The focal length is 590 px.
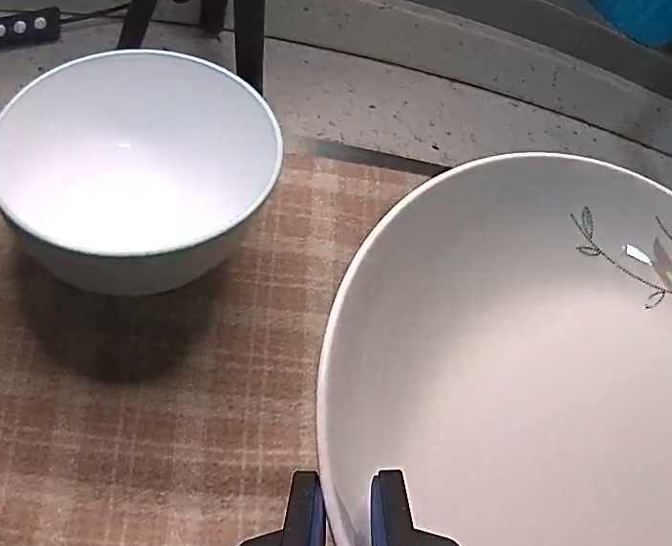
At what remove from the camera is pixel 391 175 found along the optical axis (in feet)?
0.989

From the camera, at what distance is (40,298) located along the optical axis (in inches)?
8.55

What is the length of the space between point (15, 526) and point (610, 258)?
0.225m

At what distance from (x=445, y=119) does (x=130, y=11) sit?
219 mm

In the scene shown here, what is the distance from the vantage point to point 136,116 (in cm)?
21.0

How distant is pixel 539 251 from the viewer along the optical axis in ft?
0.579

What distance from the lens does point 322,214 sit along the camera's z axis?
0.913 ft

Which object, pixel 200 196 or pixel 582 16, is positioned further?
pixel 582 16

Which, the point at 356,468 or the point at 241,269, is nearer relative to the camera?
the point at 356,468

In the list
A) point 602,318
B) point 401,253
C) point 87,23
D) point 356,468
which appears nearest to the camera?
point 356,468

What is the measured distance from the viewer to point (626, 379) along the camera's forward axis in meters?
0.171

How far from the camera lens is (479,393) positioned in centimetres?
15.8

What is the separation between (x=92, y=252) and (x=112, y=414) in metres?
0.068

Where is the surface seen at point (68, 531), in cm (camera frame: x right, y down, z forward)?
(-9.4, 8.7, 17.5)

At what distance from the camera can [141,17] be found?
27.9 centimetres

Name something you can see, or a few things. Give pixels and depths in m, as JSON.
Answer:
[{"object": "white patterned plate", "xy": [552, 427], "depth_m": 0.159}, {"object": "checked cloth", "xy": [54, 466], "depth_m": 0.186}]

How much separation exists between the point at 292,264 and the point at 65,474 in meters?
0.131

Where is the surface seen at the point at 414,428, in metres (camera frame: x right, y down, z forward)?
(0.020, 0.039, 0.145)
